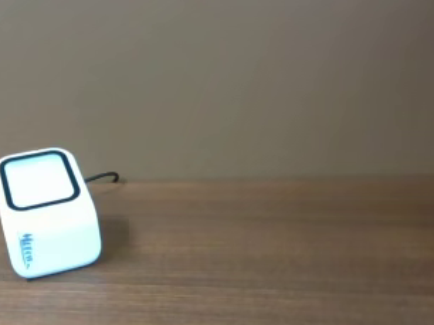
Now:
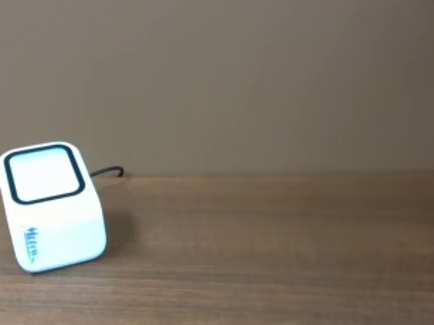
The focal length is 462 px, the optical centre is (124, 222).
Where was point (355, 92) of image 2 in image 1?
[347, 98]
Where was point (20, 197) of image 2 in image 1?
[15, 203]
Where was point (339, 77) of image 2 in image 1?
[332, 83]
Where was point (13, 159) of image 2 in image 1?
[8, 165]
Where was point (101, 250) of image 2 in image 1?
[96, 256]
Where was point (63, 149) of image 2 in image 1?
[57, 155]
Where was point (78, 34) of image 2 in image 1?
[73, 41]
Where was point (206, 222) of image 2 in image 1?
[201, 227]
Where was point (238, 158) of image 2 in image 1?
[233, 163]
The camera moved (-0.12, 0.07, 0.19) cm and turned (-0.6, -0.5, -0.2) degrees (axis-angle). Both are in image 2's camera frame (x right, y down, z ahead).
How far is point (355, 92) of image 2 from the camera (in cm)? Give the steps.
Same point in image 1: (347, 98)
Lens distortion: small
Without the rotation = (347, 98) rotated by (0.6, 0.5, 0.2) degrees = (353, 93)
Parallax in x = 353 - 355 = -2 px, too small to triangulate
Estimated depth ~ 53.5 cm
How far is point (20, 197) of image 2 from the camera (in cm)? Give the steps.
Same point in image 1: (15, 203)
Lens distortion: small
Without the rotation = (15, 203) rotated by (0.6, 0.5, 0.2) degrees = (19, 198)
Parallax in x = 19 - 20 = -1 px, too small to triangulate
Estimated depth ~ 43.8 cm
